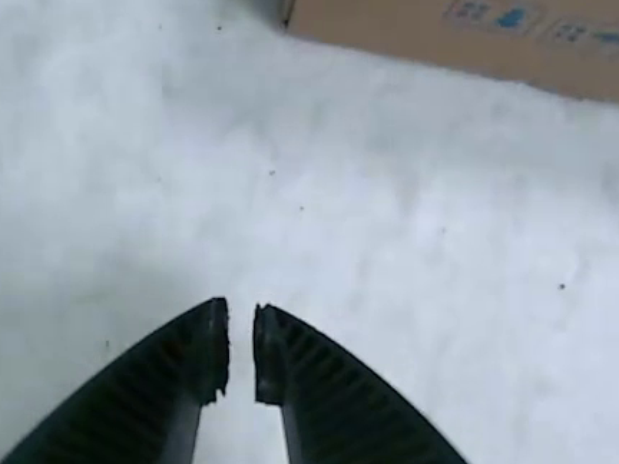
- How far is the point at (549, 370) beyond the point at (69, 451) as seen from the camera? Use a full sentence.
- The camera's distance to the point at (549, 370) is greater than its distance to the point at (69, 451) by 0.060 meters.
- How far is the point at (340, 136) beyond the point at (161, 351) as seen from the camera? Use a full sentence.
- The camera's distance to the point at (340, 136) is greater than its distance to the point at (161, 351) by 0.043 meters.
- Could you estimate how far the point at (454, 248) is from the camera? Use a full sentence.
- Seen from the camera, the point at (454, 248) lies at a depth of 0.155 meters.
